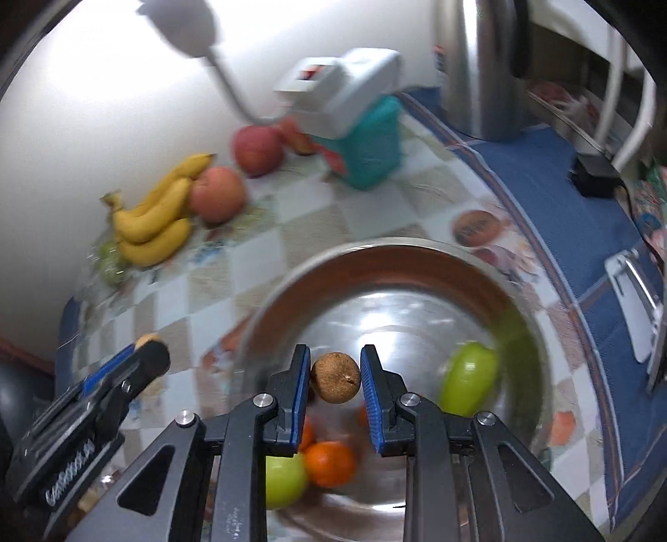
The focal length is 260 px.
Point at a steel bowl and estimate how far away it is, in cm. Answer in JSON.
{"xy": [413, 298], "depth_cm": 19.7}
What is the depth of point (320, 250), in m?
0.243
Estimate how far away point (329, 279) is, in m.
0.206
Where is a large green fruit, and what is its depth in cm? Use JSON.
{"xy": [471, 377], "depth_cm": 13.5}
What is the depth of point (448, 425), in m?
0.069
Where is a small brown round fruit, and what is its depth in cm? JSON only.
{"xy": [334, 373], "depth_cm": 11.4}
